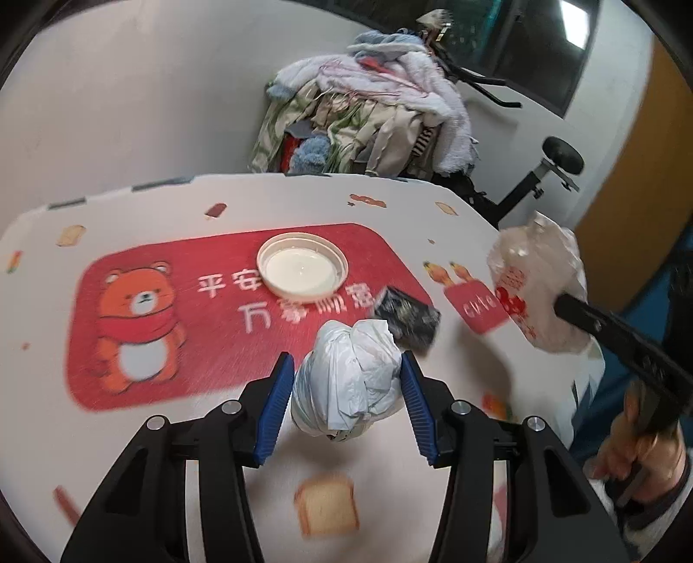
Exceeds 20cm in width: the round white lid? Write 1 for yes and 0 for no.

0

Estimate depth: the knotted white plastic bag. (in centimetres)

10.5

Roughly how far is the knotted white plastic bag at (348, 381) from the small dark wrapper at (407, 320) in the actual scene? (in centimetres)

14.7

